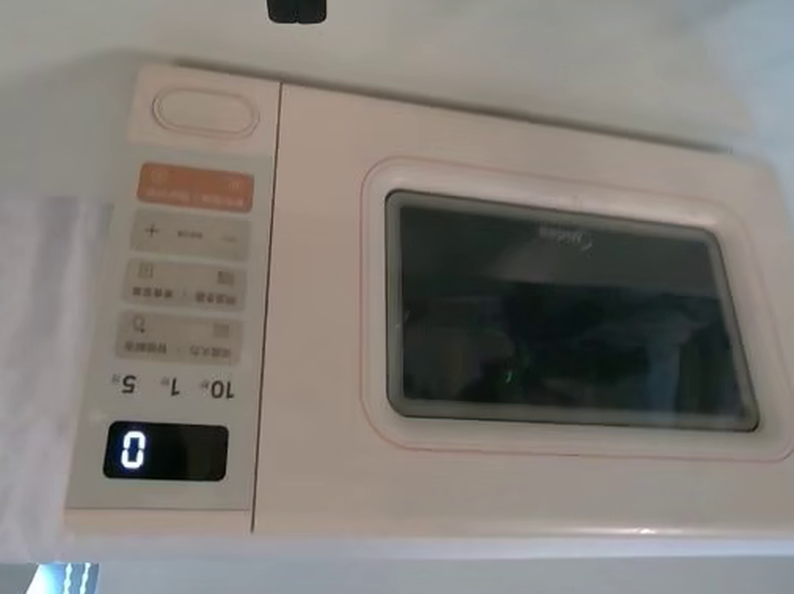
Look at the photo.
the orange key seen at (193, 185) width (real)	2.1 centimetres
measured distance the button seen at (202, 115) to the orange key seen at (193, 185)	4.3 centimetres
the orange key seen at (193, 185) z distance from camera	32.0 centimetres
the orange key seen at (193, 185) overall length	5.6 centimetres
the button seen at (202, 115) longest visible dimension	5.6 centimetres
